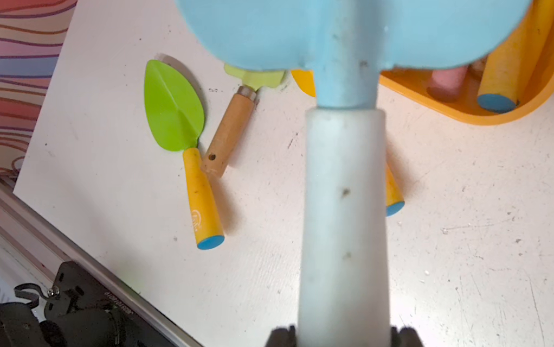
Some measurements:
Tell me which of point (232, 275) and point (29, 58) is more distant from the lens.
point (29, 58)
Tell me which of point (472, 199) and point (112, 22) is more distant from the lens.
point (112, 22)
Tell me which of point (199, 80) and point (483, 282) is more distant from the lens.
point (199, 80)
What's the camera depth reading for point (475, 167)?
about 27.8 cm
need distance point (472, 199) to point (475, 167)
about 2.5 cm
